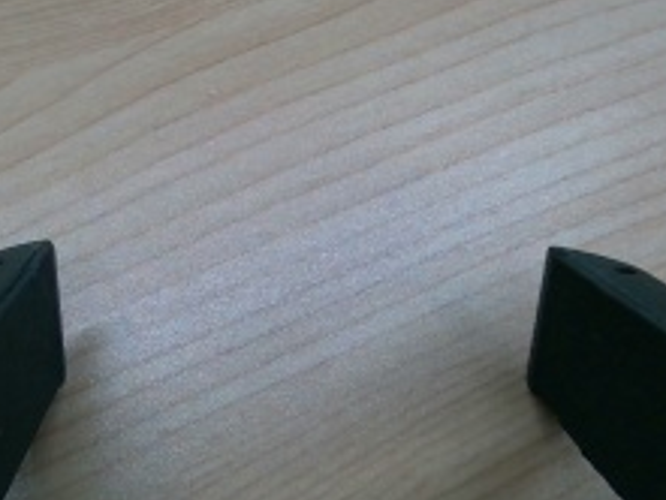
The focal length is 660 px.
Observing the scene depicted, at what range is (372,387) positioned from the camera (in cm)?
11.2

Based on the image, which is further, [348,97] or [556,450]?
[348,97]

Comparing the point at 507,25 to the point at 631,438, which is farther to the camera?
the point at 507,25

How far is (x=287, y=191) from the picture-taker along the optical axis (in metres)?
0.126

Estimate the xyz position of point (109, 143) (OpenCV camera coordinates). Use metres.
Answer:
(-0.044, -0.021, 0.125)

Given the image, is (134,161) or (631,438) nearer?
(631,438)

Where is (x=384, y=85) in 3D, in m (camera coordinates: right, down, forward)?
(0.010, -0.035, 0.141)

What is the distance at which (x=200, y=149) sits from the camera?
0.418ft

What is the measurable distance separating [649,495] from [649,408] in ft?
0.033

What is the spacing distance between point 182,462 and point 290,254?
0.041 metres

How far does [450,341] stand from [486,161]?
0.130 ft

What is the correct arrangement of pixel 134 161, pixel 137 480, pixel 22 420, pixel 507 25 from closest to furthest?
pixel 22 420
pixel 137 480
pixel 134 161
pixel 507 25

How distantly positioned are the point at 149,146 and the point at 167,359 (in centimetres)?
4.4

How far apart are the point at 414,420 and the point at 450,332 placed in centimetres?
1.7

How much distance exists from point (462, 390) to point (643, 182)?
0.196 ft

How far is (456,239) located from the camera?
0.418 feet

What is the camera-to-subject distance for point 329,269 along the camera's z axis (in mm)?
121

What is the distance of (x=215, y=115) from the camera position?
0.132 m

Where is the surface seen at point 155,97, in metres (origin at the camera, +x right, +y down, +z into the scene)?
(-0.037, -0.031, 0.131)

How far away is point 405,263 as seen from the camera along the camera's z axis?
0.124m

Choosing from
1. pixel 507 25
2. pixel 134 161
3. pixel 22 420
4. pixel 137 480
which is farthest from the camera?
pixel 507 25

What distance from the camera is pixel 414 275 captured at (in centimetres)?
12.3

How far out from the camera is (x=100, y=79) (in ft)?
0.432
